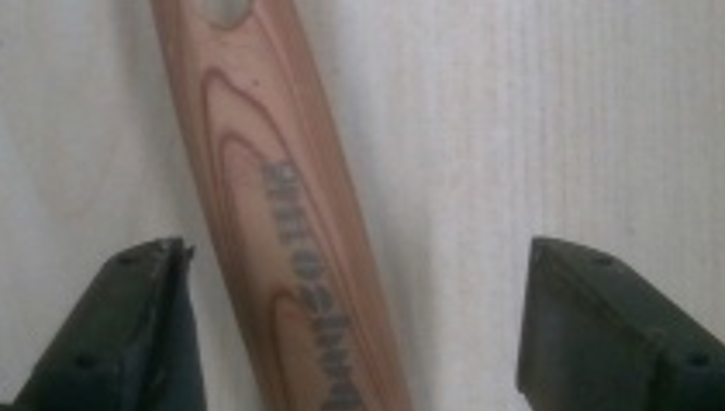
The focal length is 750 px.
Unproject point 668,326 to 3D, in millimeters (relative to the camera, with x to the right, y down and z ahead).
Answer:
(30, 12, 78)

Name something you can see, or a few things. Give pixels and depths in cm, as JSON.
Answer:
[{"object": "wooden handle", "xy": [291, 260], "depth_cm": 11.6}]

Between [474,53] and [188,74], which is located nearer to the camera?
[188,74]

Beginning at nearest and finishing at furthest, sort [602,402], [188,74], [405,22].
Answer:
[602,402] < [188,74] < [405,22]

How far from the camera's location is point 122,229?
13.2 centimetres

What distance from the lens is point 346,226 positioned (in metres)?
0.119

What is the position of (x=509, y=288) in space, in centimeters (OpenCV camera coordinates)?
(2.7, 1.6, 14.2)

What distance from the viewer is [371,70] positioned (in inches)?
5.43

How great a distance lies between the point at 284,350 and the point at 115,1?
0.068 meters

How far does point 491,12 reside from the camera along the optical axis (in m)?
0.141

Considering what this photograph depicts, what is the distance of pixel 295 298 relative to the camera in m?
0.117

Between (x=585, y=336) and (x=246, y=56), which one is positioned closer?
(x=585, y=336)

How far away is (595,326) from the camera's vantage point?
3.37 inches

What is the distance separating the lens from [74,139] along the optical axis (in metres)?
0.130

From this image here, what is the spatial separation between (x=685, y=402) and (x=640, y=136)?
83 millimetres

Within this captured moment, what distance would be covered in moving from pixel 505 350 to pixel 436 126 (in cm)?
4.4

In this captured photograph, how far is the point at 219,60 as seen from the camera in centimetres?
11.4
